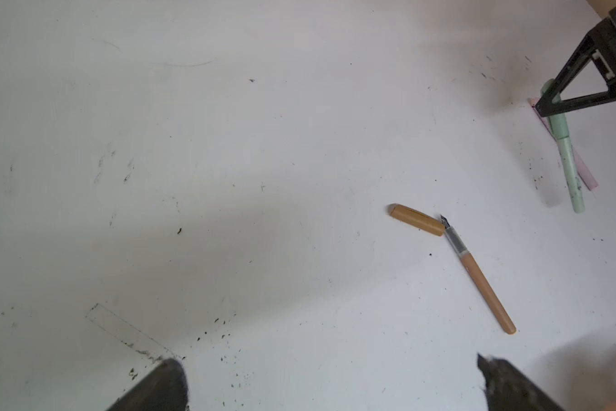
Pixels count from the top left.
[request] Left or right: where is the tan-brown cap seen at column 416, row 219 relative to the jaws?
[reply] right
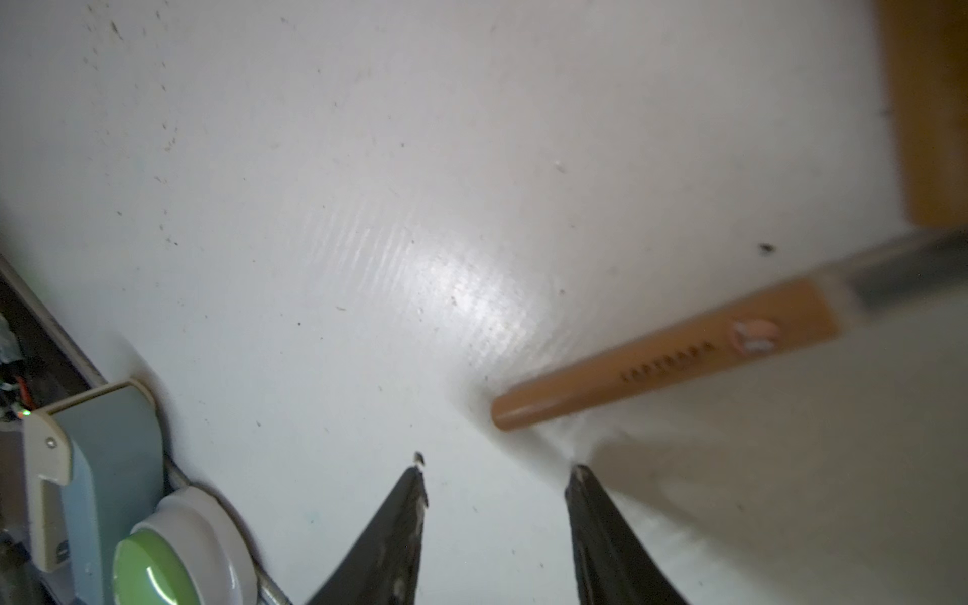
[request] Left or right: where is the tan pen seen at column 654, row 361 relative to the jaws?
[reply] right
